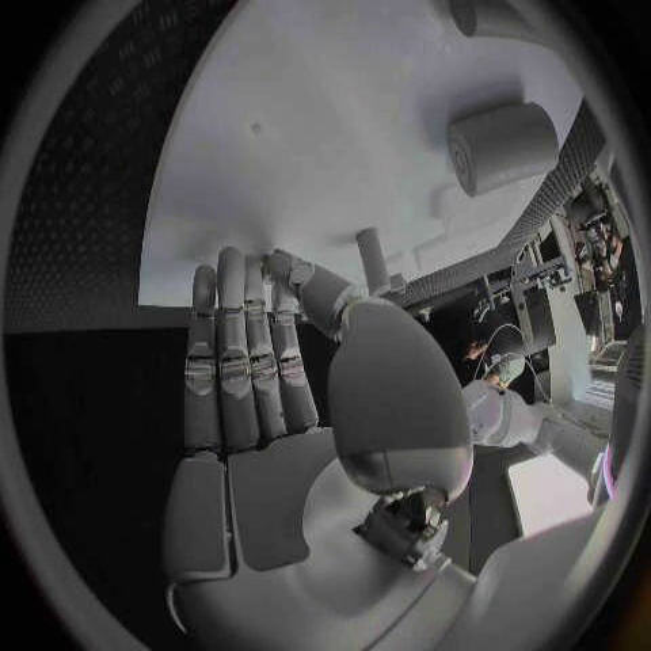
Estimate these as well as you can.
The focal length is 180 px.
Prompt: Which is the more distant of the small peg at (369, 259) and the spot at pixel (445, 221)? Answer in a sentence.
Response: Looking at the small peg at (369, 259) and the spot at pixel (445, 221), the one further back is the spot at pixel (445, 221).

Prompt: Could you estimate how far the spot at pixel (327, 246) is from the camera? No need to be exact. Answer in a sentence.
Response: The range from the camera to the spot at pixel (327, 246) is 6 inches.

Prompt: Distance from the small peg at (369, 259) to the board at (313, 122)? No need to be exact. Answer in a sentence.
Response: The distance from the board at (313, 122) to the small peg at (369, 259) is 3 inches.

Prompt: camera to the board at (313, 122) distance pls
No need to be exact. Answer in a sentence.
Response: In this image, the depth of the board at (313, 122) is roughly 2 inches.

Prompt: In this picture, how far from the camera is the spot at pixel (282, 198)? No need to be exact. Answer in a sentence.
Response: The scene depth at the spot at pixel (282, 198) is 3 inches.

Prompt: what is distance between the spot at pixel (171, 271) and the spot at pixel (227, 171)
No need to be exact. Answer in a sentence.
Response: From the spot at pixel (171, 271) to the spot at pixel (227, 171) it is 3 inches.

